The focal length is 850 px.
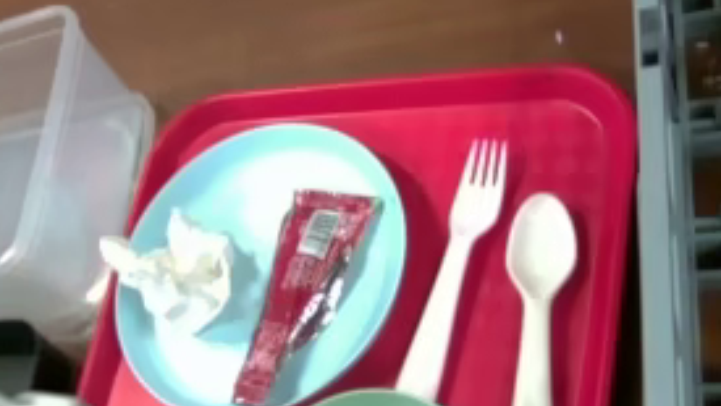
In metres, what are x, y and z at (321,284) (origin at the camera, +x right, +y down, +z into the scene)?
(-0.022, 0.045, 0.470)

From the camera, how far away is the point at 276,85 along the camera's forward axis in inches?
22.76

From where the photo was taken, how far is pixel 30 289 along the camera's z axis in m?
0.479

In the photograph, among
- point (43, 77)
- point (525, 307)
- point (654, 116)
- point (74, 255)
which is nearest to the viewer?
point (654, 116)

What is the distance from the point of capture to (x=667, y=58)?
1.236 ft

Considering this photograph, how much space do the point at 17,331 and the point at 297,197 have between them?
19.8cm

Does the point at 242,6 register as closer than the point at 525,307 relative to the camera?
No

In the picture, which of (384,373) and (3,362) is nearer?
(384,373)

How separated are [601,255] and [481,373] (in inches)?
3.19

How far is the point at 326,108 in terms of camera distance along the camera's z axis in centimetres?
54.1

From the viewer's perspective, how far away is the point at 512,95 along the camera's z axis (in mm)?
495

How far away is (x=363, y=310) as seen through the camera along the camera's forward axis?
1.517ft

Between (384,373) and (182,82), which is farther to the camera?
(182,82)

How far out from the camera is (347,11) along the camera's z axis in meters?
0.584

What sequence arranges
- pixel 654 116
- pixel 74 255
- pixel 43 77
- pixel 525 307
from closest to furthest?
pixel 654 116, pixel 525 307, pixel 74 255, pixel 43 77

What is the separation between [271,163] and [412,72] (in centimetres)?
10.3

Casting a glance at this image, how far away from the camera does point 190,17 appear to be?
0.643m

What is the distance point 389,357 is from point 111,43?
36.5 centimetres

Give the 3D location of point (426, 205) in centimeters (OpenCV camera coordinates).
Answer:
(3.5, 0.2, 48.4)

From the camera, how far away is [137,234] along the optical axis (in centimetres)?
52.9

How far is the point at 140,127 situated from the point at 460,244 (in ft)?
0.829

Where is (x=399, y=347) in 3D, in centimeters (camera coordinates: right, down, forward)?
(2.0, 7.6, 44.9)

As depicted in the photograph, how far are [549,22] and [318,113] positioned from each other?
0.470ft
